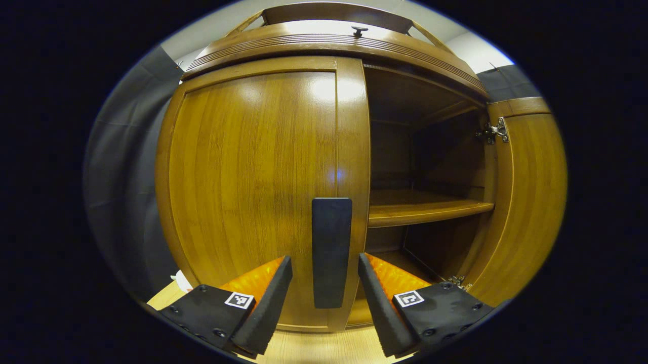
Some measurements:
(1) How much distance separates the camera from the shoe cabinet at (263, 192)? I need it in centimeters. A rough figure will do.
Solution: Approx. 15 cm.
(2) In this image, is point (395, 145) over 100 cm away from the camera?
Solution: Nope.
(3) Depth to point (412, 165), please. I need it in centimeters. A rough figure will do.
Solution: Approx. 50 cm.
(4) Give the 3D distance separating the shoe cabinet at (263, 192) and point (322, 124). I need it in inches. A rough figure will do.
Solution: Approx. 4 in.
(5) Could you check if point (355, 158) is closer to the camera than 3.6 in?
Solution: Nope.
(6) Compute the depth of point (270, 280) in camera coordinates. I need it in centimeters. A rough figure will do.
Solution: Approx. 9 cm.
